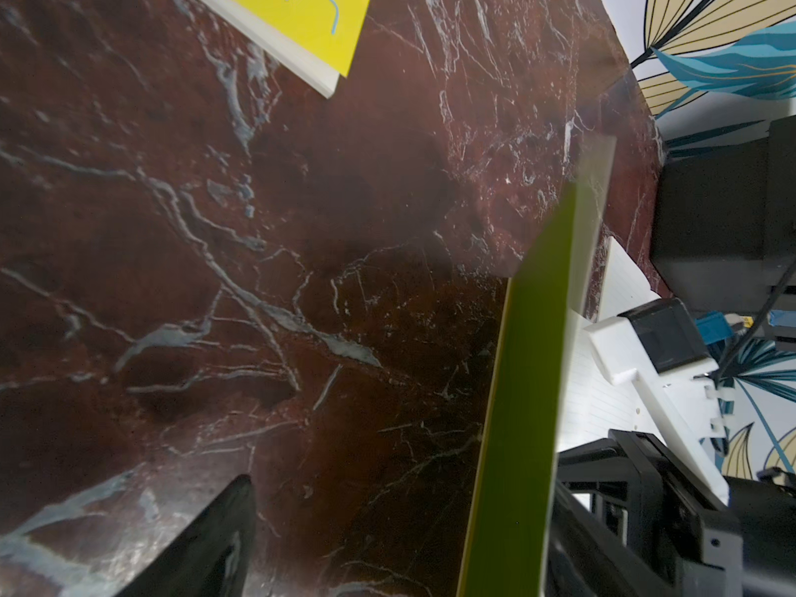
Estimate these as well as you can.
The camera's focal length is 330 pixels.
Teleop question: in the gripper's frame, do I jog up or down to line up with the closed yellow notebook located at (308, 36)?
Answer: Move the gripper up.
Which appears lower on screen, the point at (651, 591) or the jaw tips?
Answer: The point at (651, 591) is lower in the photo.
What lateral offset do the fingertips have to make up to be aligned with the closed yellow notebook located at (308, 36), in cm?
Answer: Estimate: 3.1 cm to the left.
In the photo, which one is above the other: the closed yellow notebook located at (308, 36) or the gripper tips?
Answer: In the photo, the closed yellow notebook located at (308, 36) is above the gripper tips.
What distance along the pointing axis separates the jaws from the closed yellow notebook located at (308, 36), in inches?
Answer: Approximately 3.6 in.
